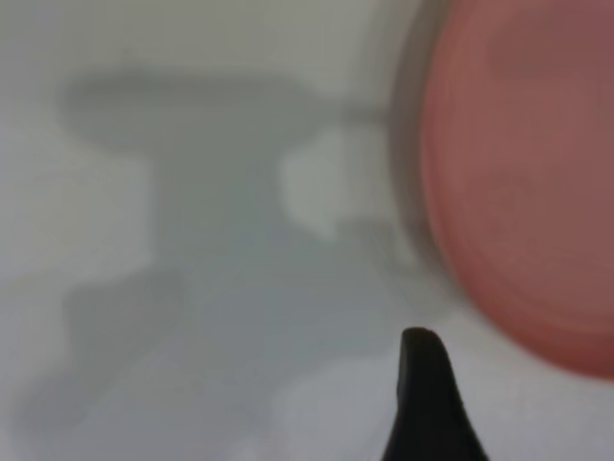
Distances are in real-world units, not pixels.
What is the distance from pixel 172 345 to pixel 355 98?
116 millimetres

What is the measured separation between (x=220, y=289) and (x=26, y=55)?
10.4cm

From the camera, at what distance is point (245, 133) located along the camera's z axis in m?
0.22

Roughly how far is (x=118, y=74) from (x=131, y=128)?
0.02 metres

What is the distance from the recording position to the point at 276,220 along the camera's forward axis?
223 mm

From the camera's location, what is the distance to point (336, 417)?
0.773ft

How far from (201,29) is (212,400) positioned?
138 millimetres

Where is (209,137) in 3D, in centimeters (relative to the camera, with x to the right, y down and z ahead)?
(-3.8, -3.6, 21.5)

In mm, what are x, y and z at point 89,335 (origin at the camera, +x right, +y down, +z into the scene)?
(-81, 36, 215)

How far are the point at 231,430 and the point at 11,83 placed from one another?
5.83 inches

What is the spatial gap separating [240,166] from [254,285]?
4.5cm

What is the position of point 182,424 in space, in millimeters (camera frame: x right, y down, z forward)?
(-49, 71, 225)

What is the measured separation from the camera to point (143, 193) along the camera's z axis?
0.21 m

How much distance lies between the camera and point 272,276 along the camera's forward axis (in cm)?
22.5

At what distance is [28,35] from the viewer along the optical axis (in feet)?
0.66

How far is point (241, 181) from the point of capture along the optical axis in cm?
21.9

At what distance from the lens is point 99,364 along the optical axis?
217 millimetres

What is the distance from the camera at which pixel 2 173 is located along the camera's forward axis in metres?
0.20
